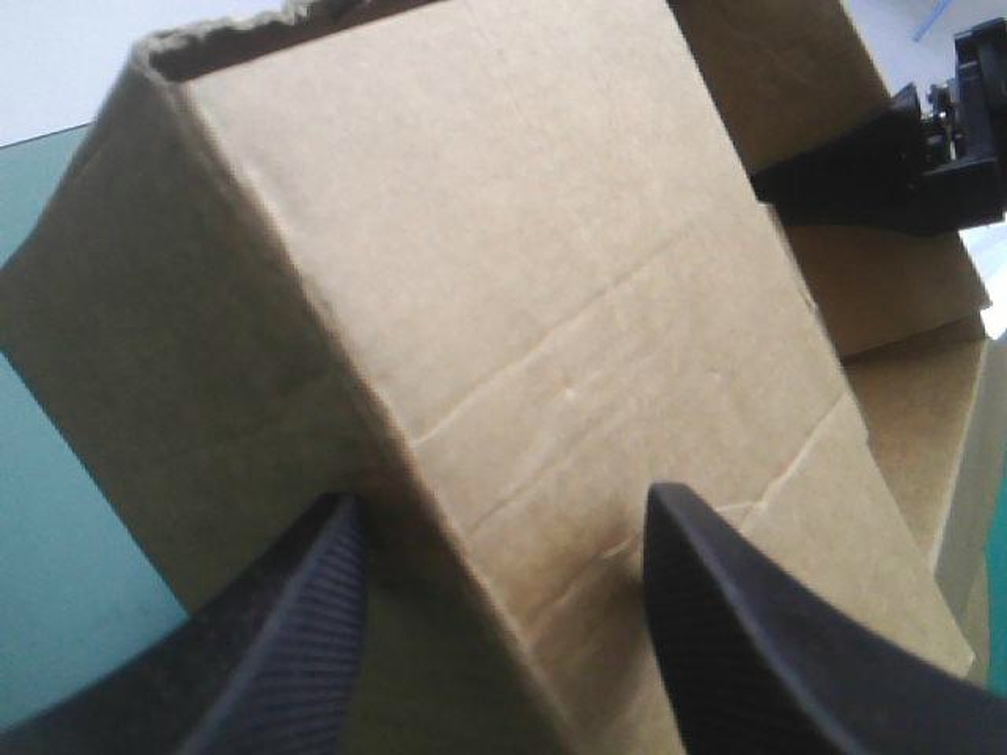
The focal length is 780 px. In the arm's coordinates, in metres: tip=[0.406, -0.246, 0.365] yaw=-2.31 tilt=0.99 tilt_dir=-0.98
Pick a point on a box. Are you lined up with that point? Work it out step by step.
Box: at (446, 260)
Where the gripper would land if lowered vertically: (507, 543)
Error right in the picture: about -0.016 m
Error up in the picture: about 0.035 m
Picture right, in the arm's axes = (cos(yaw), sin(yaw)) = (cos(-2.31), sin(-2.31)) = (-0.674, -0.739)
Picture up, in the arm's axes = (-sin(yaw), cos(yaw)) = (0.739, -0.674)
Move = error right * picture right + error up * picture up = -0.016 * (-0.674, -0.739) + 0.035 * (0.739, -0.674) = (0.037, -0.012) m
Goal = tip + move = (0.406, -0.246) + (0.037, -0.012) = (0.443, -0.258) m
Length of the move = sqrt(0.037^2 + (-0.012)^2) = 0.039 m
Lined up (within 0.02 m)? 0.039 >= 0.02, so no
